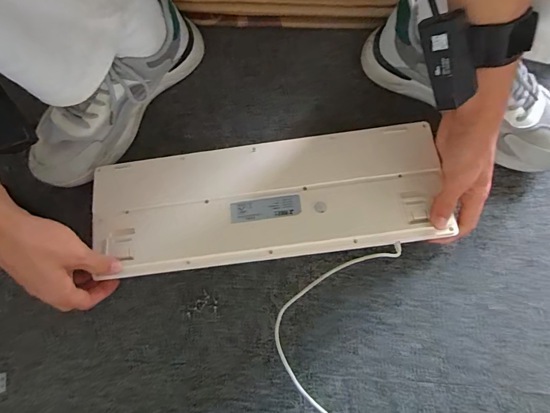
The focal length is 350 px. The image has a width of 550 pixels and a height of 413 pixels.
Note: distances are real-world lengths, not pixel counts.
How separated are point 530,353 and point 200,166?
43.2cm

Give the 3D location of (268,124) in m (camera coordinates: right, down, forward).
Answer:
(-0.010, -0.109, 0.462)

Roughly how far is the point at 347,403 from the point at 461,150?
29.0cm

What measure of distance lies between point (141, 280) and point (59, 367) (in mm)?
127

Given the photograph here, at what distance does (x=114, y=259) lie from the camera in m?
0.39

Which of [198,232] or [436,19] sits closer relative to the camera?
[436,19]

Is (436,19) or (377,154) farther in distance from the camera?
(377,154)

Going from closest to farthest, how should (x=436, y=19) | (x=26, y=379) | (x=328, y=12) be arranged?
(x=436, y=19) < (x=26, y=379) < (x=328, y=12)

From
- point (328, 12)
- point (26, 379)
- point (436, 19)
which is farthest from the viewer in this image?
point (328, 12)

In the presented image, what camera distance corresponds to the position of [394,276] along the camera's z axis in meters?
0.41

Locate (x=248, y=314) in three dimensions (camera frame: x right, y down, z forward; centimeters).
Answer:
(-3.2, 12.5, 40.8)

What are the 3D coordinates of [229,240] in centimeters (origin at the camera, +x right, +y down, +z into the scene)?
(-5.2, 3.8, 39.2)

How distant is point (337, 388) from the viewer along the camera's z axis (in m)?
0.39

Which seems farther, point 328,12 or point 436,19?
point 328,12

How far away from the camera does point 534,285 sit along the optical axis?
0.42 metres

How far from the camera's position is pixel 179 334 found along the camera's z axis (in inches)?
15.84

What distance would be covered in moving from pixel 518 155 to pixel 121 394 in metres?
0.53

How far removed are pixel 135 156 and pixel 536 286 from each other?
1.677 ft

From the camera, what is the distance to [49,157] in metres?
0.41

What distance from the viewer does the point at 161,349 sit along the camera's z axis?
0.40 m

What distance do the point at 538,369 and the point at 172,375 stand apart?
40.5 centimetres

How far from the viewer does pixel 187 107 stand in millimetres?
475

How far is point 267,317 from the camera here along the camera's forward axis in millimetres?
407
